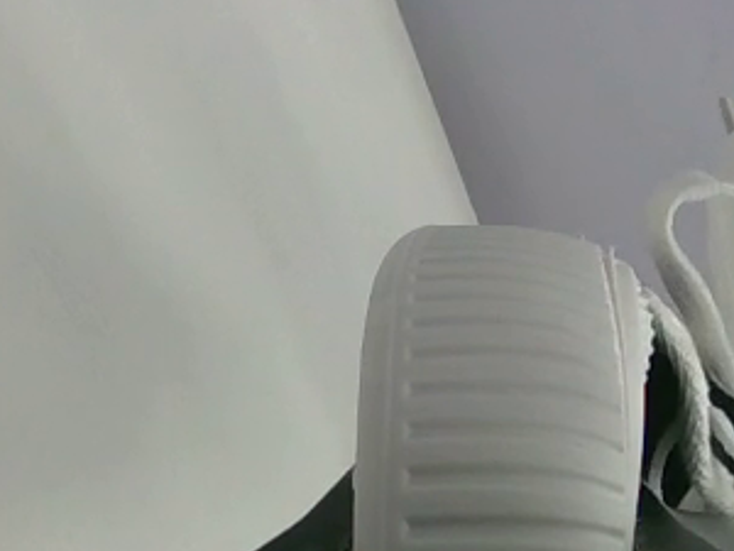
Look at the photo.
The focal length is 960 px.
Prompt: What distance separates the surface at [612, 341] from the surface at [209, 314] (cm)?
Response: Roughly 38 centimeters

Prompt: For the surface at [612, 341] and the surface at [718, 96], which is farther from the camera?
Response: The surface at [718, 96]

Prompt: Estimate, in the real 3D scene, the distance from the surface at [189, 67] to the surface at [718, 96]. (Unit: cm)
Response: Roughly 46 centimeters

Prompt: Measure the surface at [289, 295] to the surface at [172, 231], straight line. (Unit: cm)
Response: Roughly 9 centimeters

